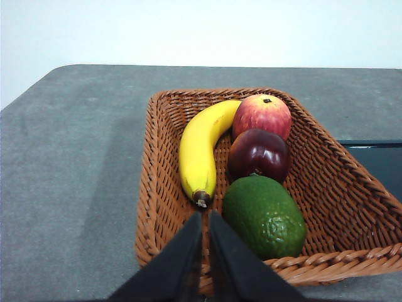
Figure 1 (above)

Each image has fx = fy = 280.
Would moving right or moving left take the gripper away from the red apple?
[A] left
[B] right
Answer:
A
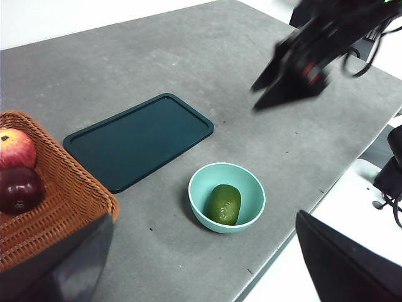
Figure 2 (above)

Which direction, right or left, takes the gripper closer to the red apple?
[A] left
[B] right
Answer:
A
